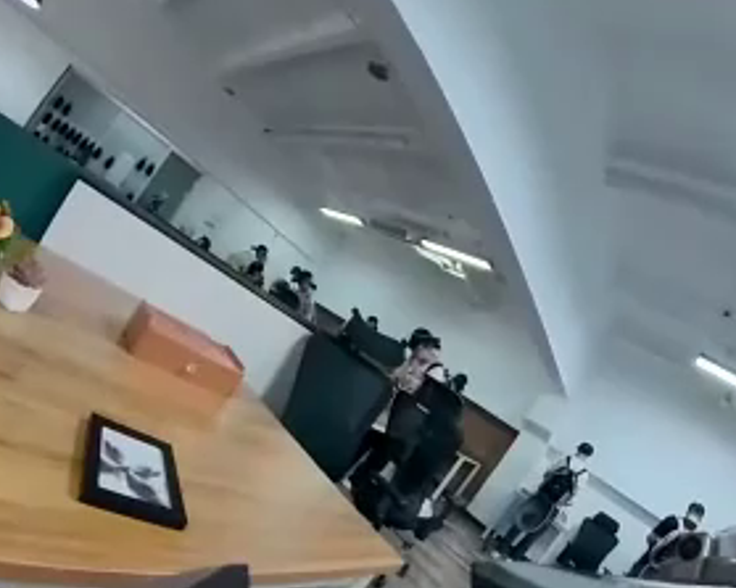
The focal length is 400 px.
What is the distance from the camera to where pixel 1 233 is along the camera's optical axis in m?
0.447

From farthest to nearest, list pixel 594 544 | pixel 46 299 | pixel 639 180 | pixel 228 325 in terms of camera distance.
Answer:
pixel 594 544 → pixel 639 180 → pixel 228 325 → pixel 46 299

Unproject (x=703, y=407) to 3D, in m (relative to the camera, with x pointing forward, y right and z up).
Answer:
(3.613, 3.817, -1.125)

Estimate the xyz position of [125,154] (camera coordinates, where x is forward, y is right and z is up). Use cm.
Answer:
(583.0, -383.8, 236.8)

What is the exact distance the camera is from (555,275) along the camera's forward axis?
3029mm

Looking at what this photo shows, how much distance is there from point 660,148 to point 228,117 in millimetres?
5601

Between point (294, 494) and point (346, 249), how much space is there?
5749 millimetres

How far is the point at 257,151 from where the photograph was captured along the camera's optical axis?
20.634ft

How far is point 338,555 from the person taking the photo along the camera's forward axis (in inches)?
19.70

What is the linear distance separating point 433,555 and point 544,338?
2.122m

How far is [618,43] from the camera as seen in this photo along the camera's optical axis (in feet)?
7.268

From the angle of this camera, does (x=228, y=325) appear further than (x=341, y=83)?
No

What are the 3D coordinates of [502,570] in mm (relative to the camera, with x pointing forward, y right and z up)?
(76, 32, -64)

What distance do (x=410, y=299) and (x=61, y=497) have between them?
5.624 m

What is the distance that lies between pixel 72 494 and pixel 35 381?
19.1 cm

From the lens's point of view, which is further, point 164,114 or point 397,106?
point 164,114

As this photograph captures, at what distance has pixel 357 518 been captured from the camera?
26.47 inches

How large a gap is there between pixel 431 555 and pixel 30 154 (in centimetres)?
332.8

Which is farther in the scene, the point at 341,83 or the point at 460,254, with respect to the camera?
the point at 460,254

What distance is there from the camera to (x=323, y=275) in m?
6.147

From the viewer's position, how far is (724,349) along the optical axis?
127.33 inches

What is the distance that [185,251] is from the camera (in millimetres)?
1176

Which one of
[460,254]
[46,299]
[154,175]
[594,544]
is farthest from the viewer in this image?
[154,175]
